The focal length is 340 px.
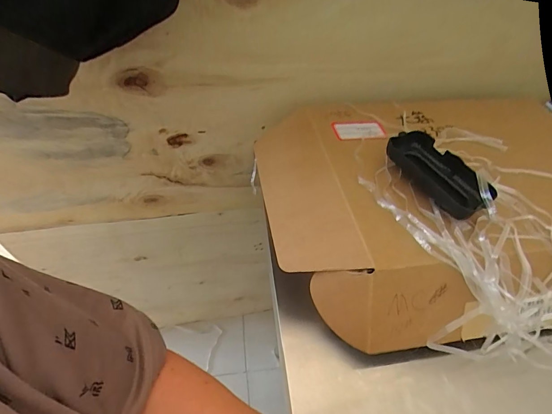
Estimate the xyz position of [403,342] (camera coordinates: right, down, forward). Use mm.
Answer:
(116, 123, 308)

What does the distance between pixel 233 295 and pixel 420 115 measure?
75.3cm

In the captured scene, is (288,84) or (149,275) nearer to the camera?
(288,84)

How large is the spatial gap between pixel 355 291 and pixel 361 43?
0.316m

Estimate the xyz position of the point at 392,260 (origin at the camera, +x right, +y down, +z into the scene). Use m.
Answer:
(0.099, 0.046, 0.288)

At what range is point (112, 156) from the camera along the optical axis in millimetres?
501

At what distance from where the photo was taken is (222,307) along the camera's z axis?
1060 millimetres

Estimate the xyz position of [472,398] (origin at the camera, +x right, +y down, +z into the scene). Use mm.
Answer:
(178, 173, 306)

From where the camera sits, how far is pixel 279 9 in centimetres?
42.8

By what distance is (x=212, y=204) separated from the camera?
64.3 cm

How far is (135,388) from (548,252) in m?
0.373

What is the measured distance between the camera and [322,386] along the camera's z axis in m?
0.304

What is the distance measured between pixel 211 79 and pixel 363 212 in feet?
0.868

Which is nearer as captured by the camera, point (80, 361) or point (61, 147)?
point (80, 361)

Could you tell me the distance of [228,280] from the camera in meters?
0.930

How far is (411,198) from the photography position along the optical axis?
34.1cm

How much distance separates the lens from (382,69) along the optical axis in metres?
0.479

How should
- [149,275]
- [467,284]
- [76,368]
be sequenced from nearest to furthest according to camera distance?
[76,368] → [467,284] → [149,275]

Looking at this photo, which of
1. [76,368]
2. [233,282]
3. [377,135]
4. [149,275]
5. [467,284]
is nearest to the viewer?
[76,368]

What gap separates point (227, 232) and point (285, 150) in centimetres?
35.5

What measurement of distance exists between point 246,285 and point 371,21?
75.2 cm

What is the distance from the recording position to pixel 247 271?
907 mm

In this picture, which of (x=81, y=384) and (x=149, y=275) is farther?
(x=149, y=275)
